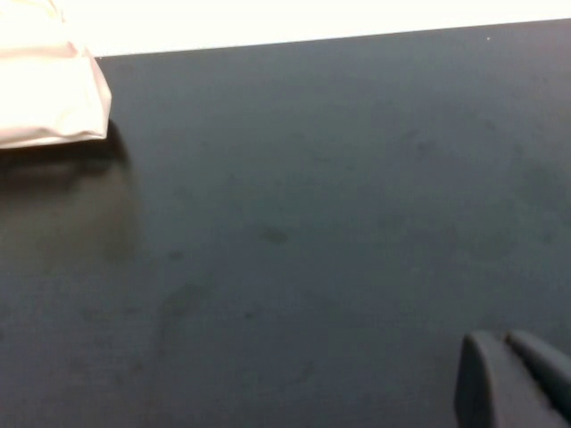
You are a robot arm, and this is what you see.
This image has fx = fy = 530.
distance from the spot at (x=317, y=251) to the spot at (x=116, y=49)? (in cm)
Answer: 35.1cm
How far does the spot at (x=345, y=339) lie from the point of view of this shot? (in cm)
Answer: 26.9cm
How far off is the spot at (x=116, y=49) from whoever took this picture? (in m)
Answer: 0.544m
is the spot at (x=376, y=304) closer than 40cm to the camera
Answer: yep
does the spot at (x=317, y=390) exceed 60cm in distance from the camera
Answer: nope
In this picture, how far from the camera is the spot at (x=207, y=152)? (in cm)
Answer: 39.0cm
